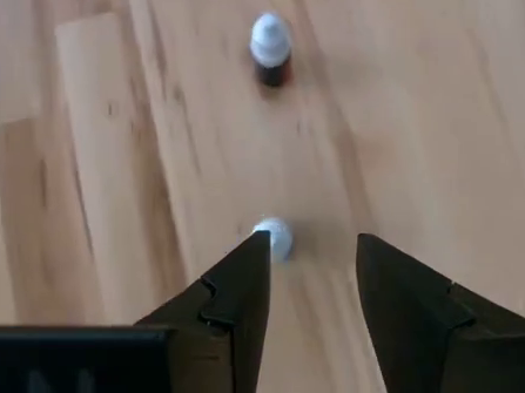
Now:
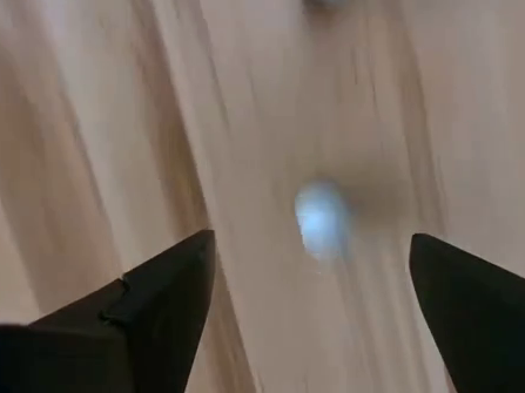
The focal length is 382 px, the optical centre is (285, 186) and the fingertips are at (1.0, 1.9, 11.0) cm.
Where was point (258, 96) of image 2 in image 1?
[225, 156]
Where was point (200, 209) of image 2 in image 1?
[174, 247]
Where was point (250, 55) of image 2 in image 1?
[219, 125]
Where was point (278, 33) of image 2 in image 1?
[242, 113]
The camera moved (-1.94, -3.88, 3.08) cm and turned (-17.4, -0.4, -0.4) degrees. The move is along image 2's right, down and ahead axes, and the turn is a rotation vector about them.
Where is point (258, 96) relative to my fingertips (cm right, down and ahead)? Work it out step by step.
Match in image 1: (225, 156)
Lens distortion: small
Corrected for the turn = (225, 156) rotated by (17.4, 0.4, 0.4) degrees = (224, 32)
Disparity in y = 32 - 96 = -64 px
Pixels from centre = 32 - 186 = -154 px
Depth = (focal length * move down - pixels from centre * move ahead) / disparity = (382 * (-3.88) - (-154) * 3.08) / (-64) = (-1482.16 - (-474.32)) / (-64) = -1007.84 / (-64) = 15.7 cm
Right of the camera = (x - centre x) * depth / focal length = (258 - 285) * 15.7 / 382 = -1.1 cm
Down from the camera = (y - centre y) * depth / focal length = (96 - 186) * 15.7 / 382 = -3.7 cm
Offset = (right, down, depth) - fingertips = (-1.1, -3.7, 15.7) - (1.0, 1.9, 11.0) = (-2.1, -5.6, 4.7) cm
If I closed now, would that point be between the fingertips? no
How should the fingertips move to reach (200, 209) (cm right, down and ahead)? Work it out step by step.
Match in image 1: (174, 247)
Lens distortion: small
Corrected for the turn = (174, 247) rotated by (17.4, 0.4, 0.4) degrees = (177, 129)
Disparity in y = 129 - 209 = -80 px
Pixels from centre = 129 - 186 = -57 px
Depth = (focal length * move down - pixels from centre * move ahead) / disparity = (382 * (-3.88) - (-57) * 3.08) / (-80) = (-1482.16 - (-175.56)) / (-80) = -1306.6 / (-80) = 16.3 cm
Right of the camera = (x - centre x) * depth / focal length = (200 - 285) * 16.3 / 382 = -3.6 cm
Down from the camera = (y - centre y) * depth / focal length = (209 - 186) * 16.3 / 382 = 1.0 cm
Offset = (right, down, depth) - fingertips = (-3.6, 1.0, 16.3) - (1.0, 1.9, 11.0) = (-4.6, -0.9, 5.3) cm
If I closed now, would that point be between the fingertips? no
